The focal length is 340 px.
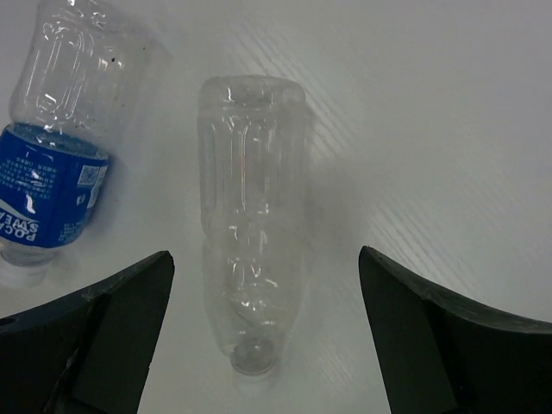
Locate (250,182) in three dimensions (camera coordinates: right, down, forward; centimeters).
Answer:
(-2.1, -2.0, 25.9)

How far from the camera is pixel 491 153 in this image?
0.234 m

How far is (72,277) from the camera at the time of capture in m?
0.292

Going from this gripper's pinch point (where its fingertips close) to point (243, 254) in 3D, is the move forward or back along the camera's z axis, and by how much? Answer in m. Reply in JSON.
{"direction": "forward", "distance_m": 0.117}

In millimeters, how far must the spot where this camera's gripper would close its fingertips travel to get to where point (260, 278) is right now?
122

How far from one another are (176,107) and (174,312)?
165 millimetres

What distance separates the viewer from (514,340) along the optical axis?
0.169ft

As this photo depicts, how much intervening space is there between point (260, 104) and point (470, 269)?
195 mm

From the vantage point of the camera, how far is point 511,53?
0.225 metres

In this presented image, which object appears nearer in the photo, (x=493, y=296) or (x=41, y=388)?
(x=41, y=388)

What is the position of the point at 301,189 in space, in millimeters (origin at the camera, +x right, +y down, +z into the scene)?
(18, -15, 254)

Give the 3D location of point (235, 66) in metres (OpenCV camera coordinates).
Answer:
(-0.031, -0.105, 0.251)

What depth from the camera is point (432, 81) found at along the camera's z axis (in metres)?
0.234

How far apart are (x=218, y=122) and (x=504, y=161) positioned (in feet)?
0.675

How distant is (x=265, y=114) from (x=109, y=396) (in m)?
0.204

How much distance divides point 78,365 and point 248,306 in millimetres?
198

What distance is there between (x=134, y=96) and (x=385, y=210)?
0.688 feet

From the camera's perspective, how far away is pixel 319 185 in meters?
0.252

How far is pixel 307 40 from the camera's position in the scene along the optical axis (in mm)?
242

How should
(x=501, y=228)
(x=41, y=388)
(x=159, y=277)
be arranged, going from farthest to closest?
(x=501, y=228) > (x=159, y=277) > (x=41, y=388)

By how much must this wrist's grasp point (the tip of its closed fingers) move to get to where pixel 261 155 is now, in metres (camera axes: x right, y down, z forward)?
(-0.007, -0.059, 0.107)

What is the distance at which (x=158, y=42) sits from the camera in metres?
0.258

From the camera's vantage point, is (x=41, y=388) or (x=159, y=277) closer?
(x=41, y=388)

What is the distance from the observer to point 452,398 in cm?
7.2

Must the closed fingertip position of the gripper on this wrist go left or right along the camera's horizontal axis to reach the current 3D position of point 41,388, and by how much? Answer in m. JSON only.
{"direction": "left", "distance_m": 0.041}

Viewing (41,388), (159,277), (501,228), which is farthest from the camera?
(501,228)

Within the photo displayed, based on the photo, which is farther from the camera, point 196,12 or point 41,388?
point 196,12
